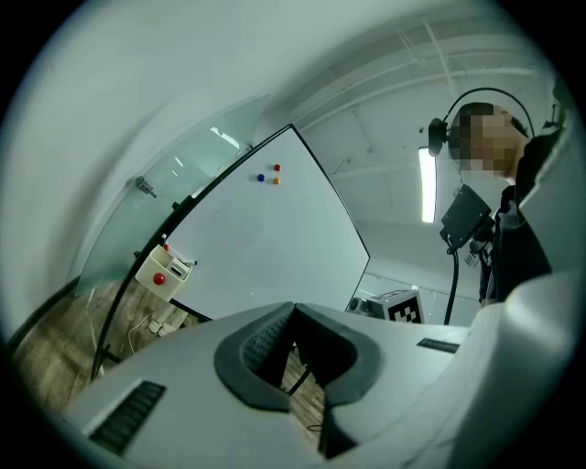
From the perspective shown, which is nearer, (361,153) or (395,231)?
(361,153)

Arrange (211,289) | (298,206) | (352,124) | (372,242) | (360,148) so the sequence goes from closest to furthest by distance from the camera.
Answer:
(211,289), (298,206), (352,124), (360,148), (372,242)

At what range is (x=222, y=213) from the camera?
440mm

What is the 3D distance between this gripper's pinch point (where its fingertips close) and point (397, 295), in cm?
12.3

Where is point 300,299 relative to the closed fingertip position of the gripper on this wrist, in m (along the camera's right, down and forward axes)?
(0.035, 0.283, 0.557)

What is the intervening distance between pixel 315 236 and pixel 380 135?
2.280 m

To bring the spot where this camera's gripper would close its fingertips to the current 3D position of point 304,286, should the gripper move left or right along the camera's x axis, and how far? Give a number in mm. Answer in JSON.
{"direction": "right", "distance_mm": 53}

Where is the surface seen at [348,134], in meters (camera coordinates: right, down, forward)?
(0.976, -1.739, 2.013)

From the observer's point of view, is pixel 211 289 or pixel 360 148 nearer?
pixel 211 289

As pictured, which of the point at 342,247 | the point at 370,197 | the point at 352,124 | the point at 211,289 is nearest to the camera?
the point at 211,289

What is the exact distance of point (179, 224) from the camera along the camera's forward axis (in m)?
0.362

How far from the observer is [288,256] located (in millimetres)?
609

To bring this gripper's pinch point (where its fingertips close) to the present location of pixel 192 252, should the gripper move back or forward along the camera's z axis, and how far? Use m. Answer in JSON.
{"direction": "forward", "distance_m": 0.280}

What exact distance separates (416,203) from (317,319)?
11.271ft

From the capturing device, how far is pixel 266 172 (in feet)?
1.727

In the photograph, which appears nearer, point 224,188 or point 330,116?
point 224,188

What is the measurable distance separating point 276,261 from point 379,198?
10.288ft

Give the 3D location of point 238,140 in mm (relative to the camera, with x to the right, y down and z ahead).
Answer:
(-664, -1148, 1452)

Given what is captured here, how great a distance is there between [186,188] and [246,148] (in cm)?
111.1

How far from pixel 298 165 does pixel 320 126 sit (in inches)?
91.27

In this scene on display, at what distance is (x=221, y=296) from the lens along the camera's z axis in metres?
0.444

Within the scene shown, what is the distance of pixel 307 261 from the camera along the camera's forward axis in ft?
2.223

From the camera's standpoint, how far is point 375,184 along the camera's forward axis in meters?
2.560

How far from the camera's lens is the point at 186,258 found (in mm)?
377

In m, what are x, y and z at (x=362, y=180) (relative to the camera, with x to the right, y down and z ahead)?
(1.498, -1.136, 2.686)

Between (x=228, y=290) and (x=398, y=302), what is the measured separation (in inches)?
19.95

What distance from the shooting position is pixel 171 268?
0.918 ft
